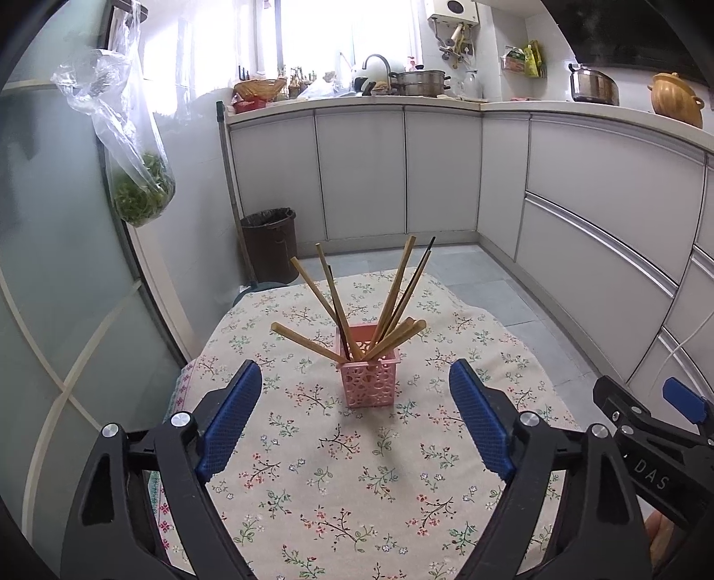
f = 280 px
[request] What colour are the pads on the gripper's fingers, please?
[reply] Dark blue.
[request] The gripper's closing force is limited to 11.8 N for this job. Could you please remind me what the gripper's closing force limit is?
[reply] The closing force limit is 11.8 N.
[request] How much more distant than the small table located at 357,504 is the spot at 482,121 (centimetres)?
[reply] Roughly 81.7 cm
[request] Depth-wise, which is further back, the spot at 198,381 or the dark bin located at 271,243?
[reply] The dark bin located at 271,243
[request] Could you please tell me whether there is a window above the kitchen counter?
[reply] Yes, there is a bright window above the counter.
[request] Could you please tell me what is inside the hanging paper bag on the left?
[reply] It's a clear plastic bag, holding leafy greens.
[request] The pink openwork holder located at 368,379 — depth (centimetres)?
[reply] Roughly 33.9 cm
